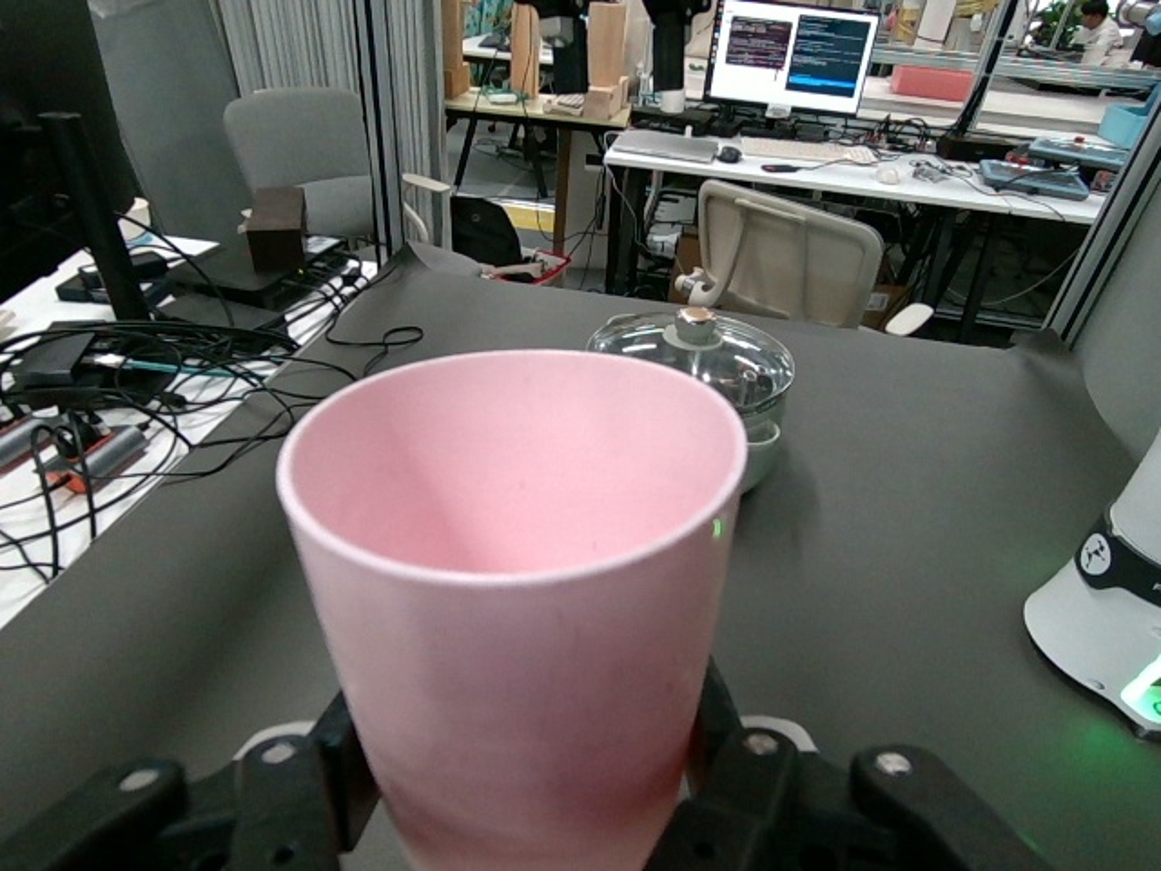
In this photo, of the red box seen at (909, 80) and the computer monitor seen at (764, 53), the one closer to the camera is the computer monitor.
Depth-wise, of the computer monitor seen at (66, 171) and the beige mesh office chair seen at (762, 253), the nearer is the computer monitor.
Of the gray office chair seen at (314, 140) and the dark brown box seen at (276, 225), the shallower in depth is the dark brown box.
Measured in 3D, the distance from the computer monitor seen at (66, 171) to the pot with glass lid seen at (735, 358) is 79.9 cm.
